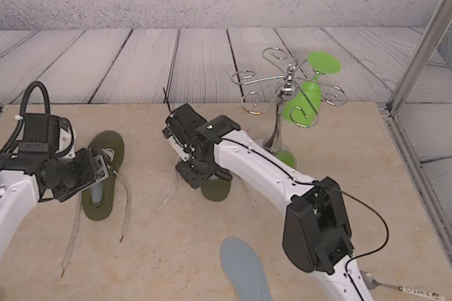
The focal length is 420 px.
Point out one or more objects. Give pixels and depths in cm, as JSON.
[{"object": "grey insole left one", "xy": [246, 271], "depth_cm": 92.2}, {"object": "chrome metal stand", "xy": [282, 80], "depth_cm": 88.3}]
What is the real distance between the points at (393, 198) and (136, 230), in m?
0.638
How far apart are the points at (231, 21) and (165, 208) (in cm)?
49.5
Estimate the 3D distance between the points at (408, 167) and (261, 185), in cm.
64.5
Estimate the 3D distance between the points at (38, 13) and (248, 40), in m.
0.536
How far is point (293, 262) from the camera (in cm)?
67.5
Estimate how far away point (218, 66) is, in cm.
116.8
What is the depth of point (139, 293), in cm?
88.9
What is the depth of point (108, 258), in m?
0.940
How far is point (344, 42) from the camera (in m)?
1.114
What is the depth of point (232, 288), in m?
0.889
